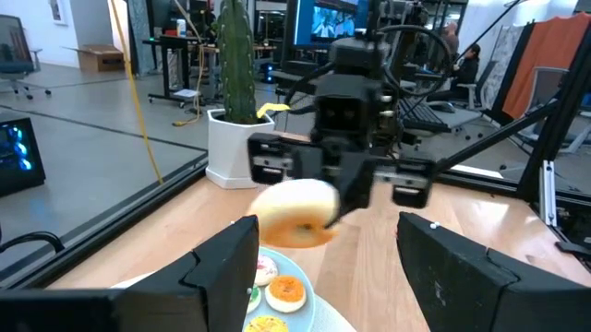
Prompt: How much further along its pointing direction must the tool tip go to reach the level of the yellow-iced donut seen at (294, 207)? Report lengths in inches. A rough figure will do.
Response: Roughly 3 in.

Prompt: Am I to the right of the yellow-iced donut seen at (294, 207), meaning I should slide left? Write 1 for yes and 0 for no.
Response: 1

